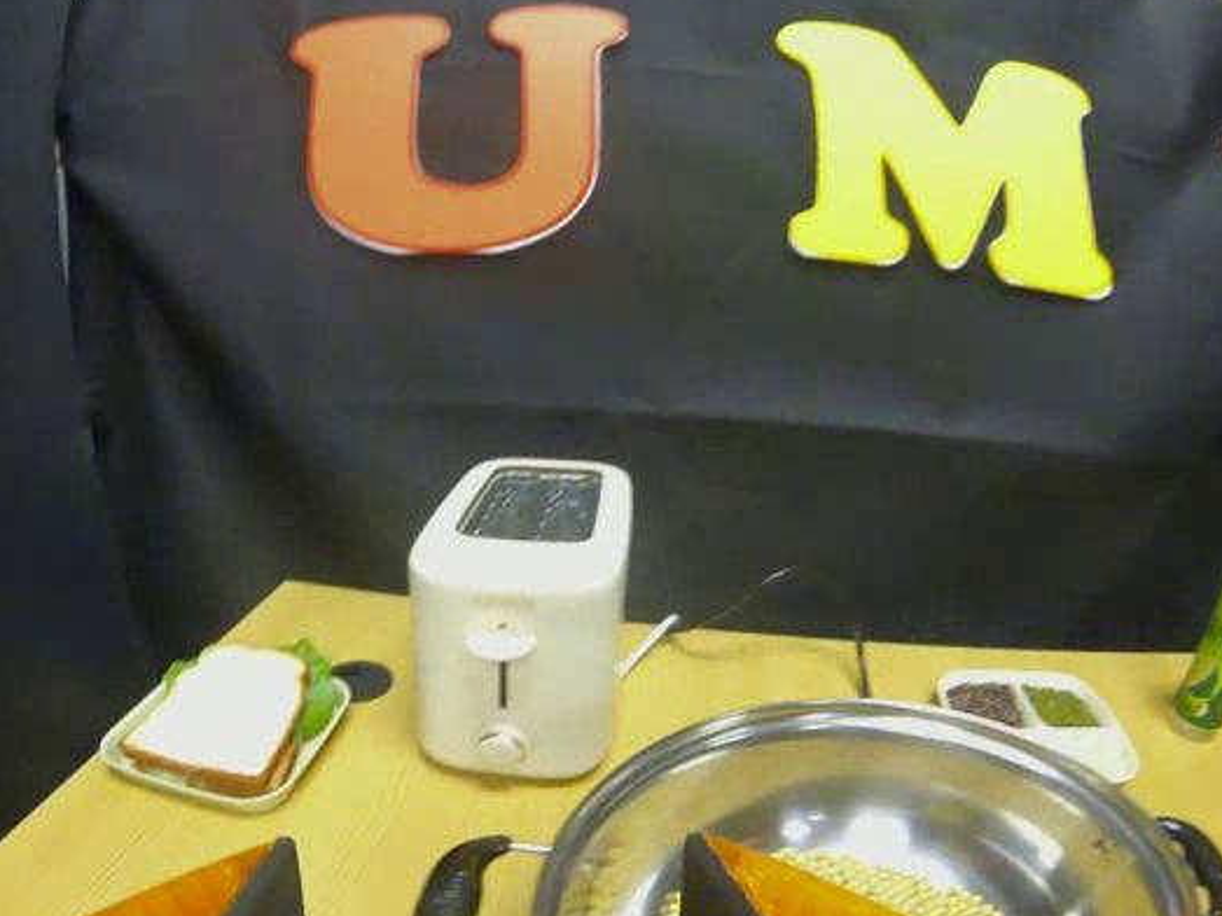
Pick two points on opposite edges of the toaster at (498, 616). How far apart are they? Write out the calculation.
True size ≈ 11.3 cm
Edges: (411, 610), (621, 625)
Apparent size = √((621 − 411)² + (625 − 610)²) = 211 px
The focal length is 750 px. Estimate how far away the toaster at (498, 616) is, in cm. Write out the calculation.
Depth = focal length × true size / apparent size = 750 × 11.3 / 211 = 40.2 cm
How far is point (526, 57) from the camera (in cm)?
54.4
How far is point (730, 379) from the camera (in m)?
0.629
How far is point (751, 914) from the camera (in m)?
0.105
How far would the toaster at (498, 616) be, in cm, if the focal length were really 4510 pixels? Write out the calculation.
Depth = focal length × true size / apparent size = 4510 × 11.3 / 211 = 241.5 cm
